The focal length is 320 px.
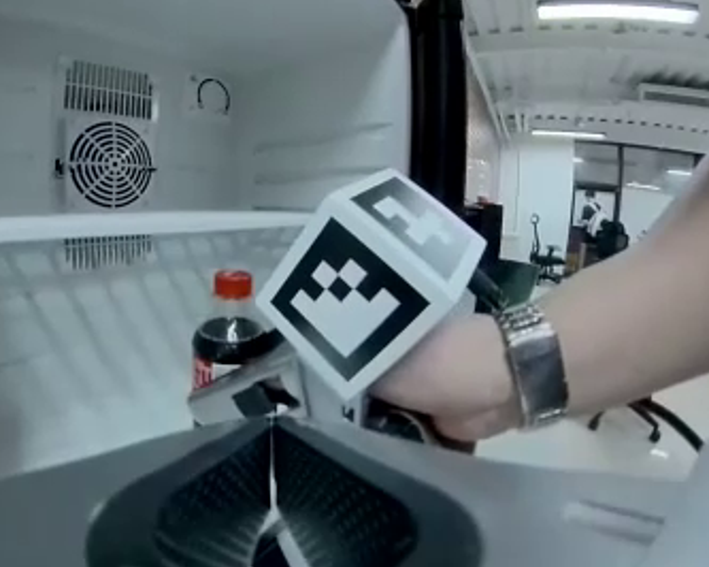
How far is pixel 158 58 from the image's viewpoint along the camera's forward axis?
23.9cm

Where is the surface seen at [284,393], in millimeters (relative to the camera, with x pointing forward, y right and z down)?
(179, -38, 64)

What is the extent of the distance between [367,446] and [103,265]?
0.289 m

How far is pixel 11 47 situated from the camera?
0.395 ft

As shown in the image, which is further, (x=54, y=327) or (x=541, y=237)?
(x=541, y=237)

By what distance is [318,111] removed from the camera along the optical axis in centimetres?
31.0

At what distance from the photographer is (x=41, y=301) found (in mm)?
193

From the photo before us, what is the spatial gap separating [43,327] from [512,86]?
205.15 inches

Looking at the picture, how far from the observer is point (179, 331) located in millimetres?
330

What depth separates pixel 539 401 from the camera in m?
0.156

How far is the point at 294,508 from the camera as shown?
96 millimetres

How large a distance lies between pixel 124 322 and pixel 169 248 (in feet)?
0.309

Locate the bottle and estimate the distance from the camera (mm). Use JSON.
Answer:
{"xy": [224, 339], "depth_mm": 216}

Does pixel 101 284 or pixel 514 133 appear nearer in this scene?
pixel 101 284

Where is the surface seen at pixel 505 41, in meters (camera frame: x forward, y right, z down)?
(2.783, 1.675, -2.365)

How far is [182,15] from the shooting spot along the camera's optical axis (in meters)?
0.197

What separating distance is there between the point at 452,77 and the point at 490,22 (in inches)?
139.41

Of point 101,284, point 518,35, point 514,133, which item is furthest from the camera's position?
point 514,133
